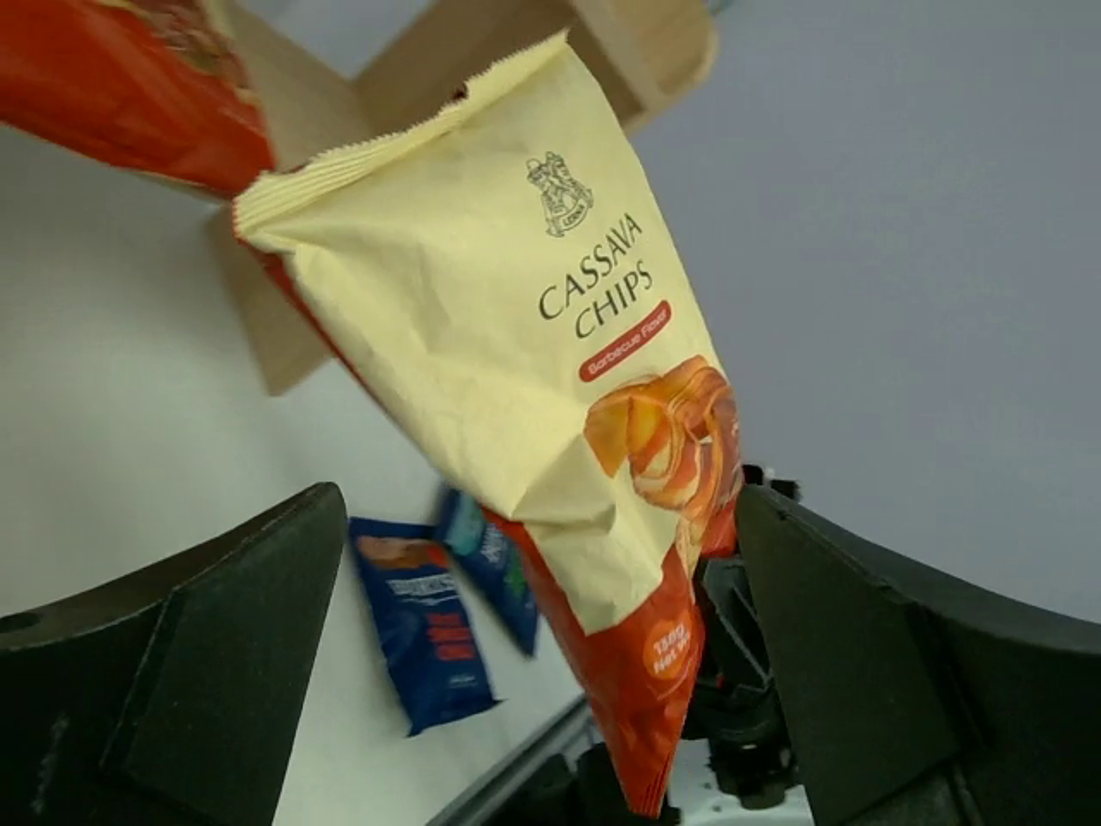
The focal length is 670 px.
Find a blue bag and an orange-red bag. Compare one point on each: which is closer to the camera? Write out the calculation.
Blue bag: pixel (487, 554), depth ~ 72.8 cm
Orange-red bag: pixel (135, 85), depth ~ 28.7 cm
Comparison: 28.7 < 72.8
Answer: orange-red bag
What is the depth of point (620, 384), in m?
0.24
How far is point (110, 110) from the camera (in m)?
0.28
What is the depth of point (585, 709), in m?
0.81
